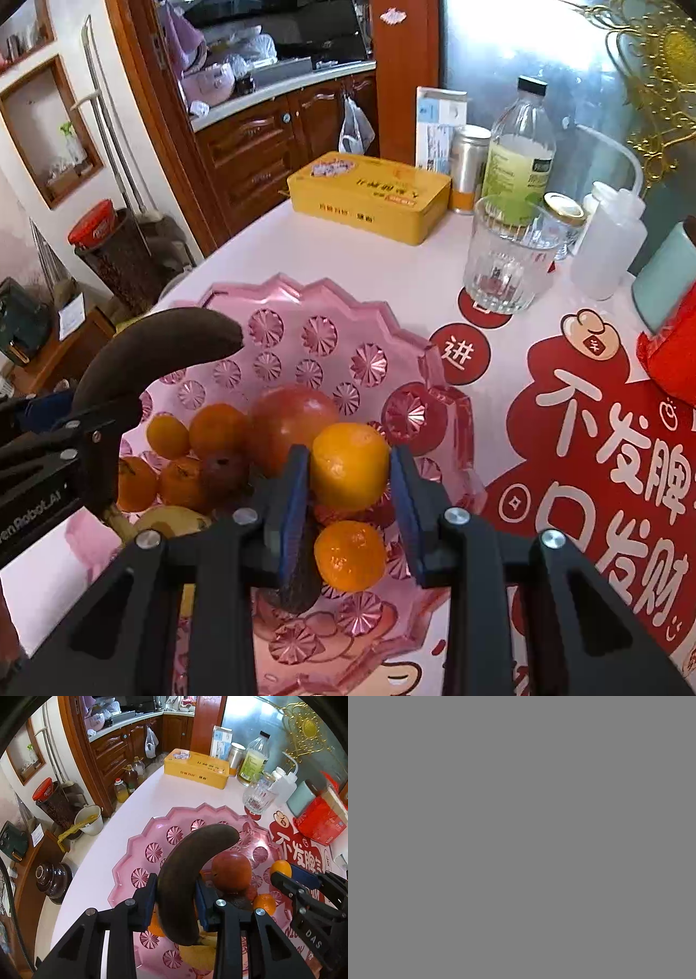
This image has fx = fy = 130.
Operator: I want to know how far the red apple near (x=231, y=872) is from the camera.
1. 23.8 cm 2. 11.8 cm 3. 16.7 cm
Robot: 3.
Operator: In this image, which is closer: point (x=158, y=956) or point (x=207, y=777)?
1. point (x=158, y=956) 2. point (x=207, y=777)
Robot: 1.
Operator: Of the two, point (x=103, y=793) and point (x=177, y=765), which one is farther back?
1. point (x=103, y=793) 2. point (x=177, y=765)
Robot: 1.
